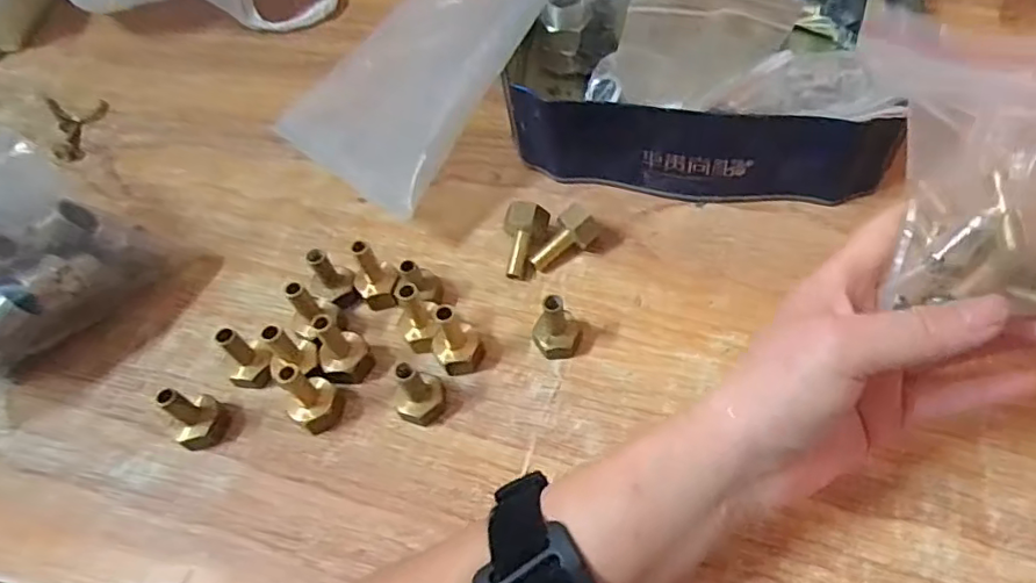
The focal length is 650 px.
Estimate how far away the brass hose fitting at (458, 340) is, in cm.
32.3
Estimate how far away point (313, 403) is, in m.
0.300
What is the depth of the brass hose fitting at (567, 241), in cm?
37.1
